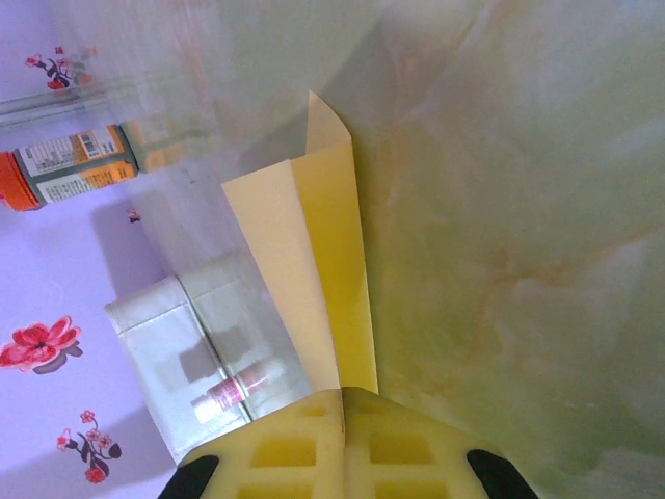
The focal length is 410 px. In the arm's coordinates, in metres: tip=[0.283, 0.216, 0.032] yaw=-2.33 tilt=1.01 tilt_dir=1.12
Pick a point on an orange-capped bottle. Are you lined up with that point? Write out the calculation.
Orange-capped bottle: pixel (73, 172)
Going straight down, the gripper lands at: (410, 364)
Error right in the picture: about -0.359 m
Error up in the picture: about -0.082 m (measured in the arm's xy plane; from this camera angle, the point appears above the landing spot)
Picture right, in the arm's axes = (cos(yaw), sin(yaw)) = (cos(-2.33), sin(-2.33)) = (-0.688, -0.725)
Picture up, in the arm's axes = (-sin(yaw), cos(yaw)) = (0.725, -0.688)
Move = error right * picture right + error up * picture up = -0.359 * (-0.688, -0.725) + (-0.082) * (0.725, -0.688) = (0.188, 0.317) m
New position = tip + move = (0.283, 0.216) + (0.188, 0.317) = (0.471, 0.533) m
Distance to move = sqrt(0.188^2 + 0.317^2) = 0.369 m
Lined up (within 0.02 m)? 0.369 >= 0.02, so no
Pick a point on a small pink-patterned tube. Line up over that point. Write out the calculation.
Small pink-patterned tube: pixel (223, 395)
Going straight down, the gripper lands at: (410, 364)
Error right in the picture: about -0.219 m
Error up in the picture: about -0.296 m
Picture right, in the arm's axes = (cos(yaw), sin(yaw)) = (cos(-2.33), sin(-2.33)) = (-0.688, -0.725)
Picture up, in the arm's axes = (-sin(yaw), cos(yaw)) = (0.725, -0.688)
Move = error right * picture right + error up * picture up = -0.219 * (-0.688, -0.725) + (-0.296) * (0.725, -0.688) = (-0.064, 0.362) m
New position = tip + move = (0.283, 0.216) + (-0.064, 0.362) = (0.219, 0.578) m
Distance to move = sqrt((-0.064)^2 + 0.362^2) = 0.368 m
Lined up before moving (within 0.02 m)? 0.368 >= 0.02, so no
